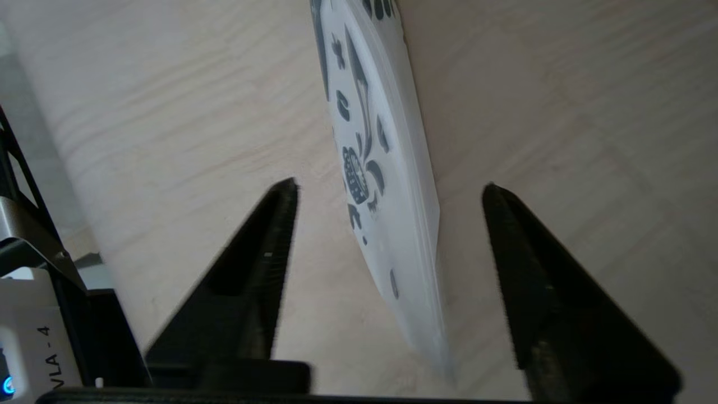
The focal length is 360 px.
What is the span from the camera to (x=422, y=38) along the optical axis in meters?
0.20

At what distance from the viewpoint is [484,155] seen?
0.611ft

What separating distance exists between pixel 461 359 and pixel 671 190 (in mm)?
126

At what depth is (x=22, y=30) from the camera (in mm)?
243

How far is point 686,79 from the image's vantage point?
179 millimetres

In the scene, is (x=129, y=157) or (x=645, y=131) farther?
(x=129, y=157)

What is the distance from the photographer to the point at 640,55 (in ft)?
0.60

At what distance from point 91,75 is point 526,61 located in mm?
262

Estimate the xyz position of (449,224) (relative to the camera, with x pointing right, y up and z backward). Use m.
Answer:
(0.044, -0.011, -0.181)

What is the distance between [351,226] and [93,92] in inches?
7.30

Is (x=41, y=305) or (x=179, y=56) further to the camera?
(x=41, y=305)

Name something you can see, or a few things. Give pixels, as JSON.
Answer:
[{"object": "bag", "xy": [381, 169]}]

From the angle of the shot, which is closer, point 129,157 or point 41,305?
point 129,157

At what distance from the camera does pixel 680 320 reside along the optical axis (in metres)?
0.15

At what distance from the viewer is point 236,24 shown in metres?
0.22

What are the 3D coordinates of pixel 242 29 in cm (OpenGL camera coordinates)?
(-7.4, 10.6, -22.1)

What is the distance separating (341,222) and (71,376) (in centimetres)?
36.2

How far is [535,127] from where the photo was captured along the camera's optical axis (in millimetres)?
185
